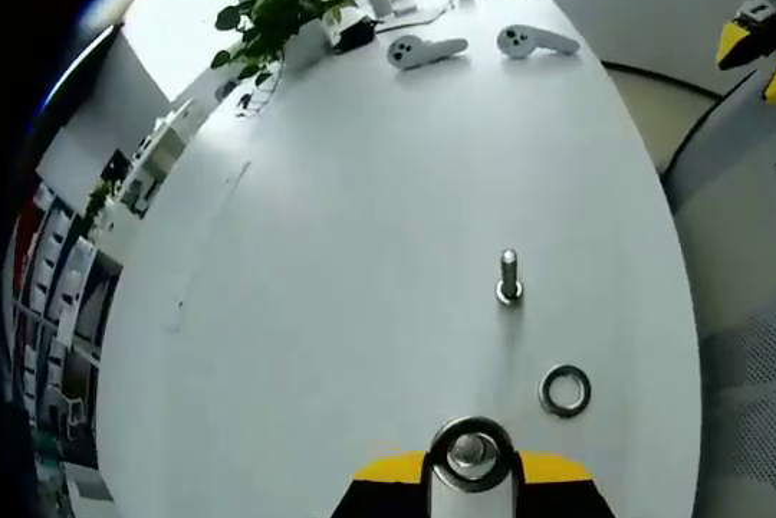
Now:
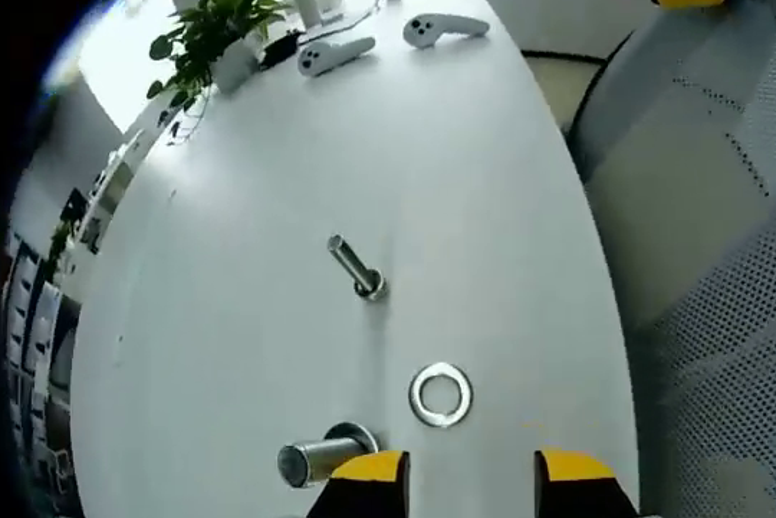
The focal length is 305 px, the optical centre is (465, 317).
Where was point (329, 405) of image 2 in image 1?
[457, 394]
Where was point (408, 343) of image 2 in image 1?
[537, 345]
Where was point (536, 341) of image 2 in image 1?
[637, 354]
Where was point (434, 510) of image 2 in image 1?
hidden
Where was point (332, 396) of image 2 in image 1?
[461, 387]
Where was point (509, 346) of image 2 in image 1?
[617, 356]
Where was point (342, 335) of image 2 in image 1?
[474, 333]
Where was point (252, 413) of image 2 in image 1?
[364, 397]
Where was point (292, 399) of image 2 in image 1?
[415, 387]
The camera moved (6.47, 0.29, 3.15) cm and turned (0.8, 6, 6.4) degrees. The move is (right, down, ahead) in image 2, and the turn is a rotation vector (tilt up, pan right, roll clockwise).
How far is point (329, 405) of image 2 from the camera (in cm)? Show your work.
In image 1: (457, 394)
Lens distortion: too large to triangulate
Estimated depth: about 17.3 cm
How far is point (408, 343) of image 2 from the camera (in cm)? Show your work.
In image 1: (537, 345)
Lens distortion: small
Without the rotation = (537, 345) rotated by (-0.8, -6, -6.4) degrees = (507, 342)
Disparity in x = 507 - 408 = 99 px
Pixels from centre = 507 - 465 = 42 px
Depth = (focal length * move right - pixels from centre * move ahead) / disparity = (305 * 6.47 - 42 * 3.15) / 99 = (1973.35 - 132.3) / 99 = 1841.05 / 99 = 18.6 cm
